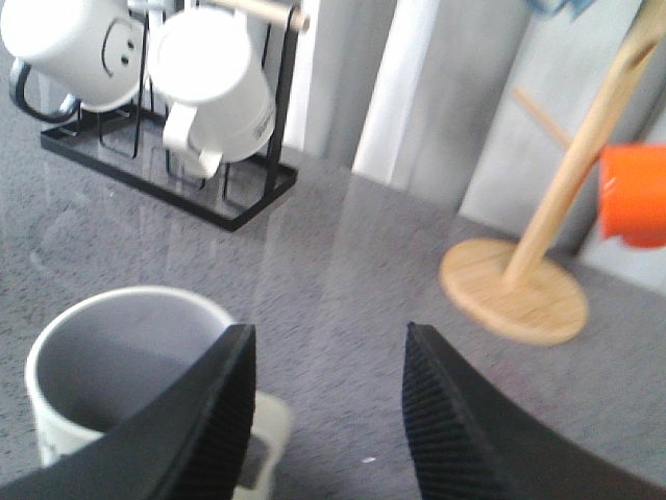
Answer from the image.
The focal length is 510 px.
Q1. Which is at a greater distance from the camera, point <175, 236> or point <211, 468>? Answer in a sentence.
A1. Point <175, 236>, it's more distant.

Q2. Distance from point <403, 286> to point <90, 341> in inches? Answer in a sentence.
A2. My estimate is 11.0 in.

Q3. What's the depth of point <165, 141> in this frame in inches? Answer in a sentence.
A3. It's roughly 15.2 in from the lens.

